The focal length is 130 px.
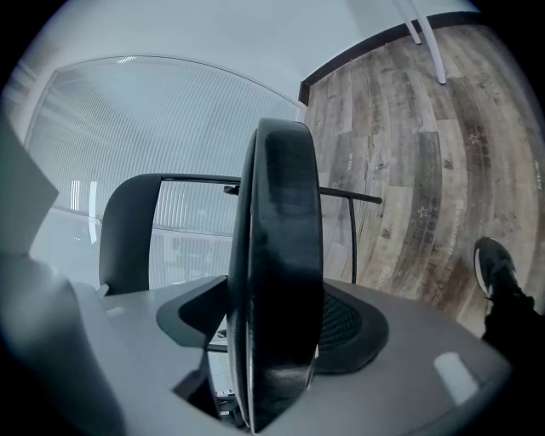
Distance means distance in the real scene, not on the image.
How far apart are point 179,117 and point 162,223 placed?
61.7 centimetres

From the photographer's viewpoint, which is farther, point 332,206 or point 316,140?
point 316,140

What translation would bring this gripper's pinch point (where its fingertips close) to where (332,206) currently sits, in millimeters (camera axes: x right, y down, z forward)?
(325, -105, 514)

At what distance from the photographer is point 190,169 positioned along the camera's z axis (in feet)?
2.055

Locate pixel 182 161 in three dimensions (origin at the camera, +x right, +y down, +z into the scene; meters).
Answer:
(-0.484, -0.305, 0.598)

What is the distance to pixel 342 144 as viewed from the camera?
1.926ft

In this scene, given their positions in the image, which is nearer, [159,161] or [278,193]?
[278,193]

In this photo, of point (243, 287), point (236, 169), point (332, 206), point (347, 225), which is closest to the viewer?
point (243, 287)

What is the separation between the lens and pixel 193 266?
72.4 cm

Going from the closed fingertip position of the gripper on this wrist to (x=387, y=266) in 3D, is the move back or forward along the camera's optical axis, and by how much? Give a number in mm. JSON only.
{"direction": "forward", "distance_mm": 257}

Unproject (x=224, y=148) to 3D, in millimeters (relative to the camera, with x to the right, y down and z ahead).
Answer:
(-272, -403, 687)

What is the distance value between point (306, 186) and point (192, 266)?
0.885 m

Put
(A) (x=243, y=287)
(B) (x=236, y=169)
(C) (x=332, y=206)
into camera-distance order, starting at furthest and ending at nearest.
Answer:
(B) (x=236, y=169) → (C) (x=332, y=206) → (A) (x=243, y=287)

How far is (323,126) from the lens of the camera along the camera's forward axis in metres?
0.714

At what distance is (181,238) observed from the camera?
0.660 metres

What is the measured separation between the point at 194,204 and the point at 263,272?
739mm

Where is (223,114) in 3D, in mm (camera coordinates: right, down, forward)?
(-285, -621, 636)

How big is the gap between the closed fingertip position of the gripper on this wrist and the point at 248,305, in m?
0.031

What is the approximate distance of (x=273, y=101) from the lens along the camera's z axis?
29.70 inches

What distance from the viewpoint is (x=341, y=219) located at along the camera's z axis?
0.567 meters

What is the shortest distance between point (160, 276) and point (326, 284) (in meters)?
0.993

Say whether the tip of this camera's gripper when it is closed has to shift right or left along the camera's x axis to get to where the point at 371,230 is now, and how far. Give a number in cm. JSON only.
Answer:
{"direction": "right", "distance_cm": 41.5}

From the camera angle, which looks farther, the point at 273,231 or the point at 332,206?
the point at 332,206

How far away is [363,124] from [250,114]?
0.668 metres

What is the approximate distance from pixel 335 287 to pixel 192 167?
0.800 meters

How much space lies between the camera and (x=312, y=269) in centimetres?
8.4

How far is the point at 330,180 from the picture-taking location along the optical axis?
64.5cm
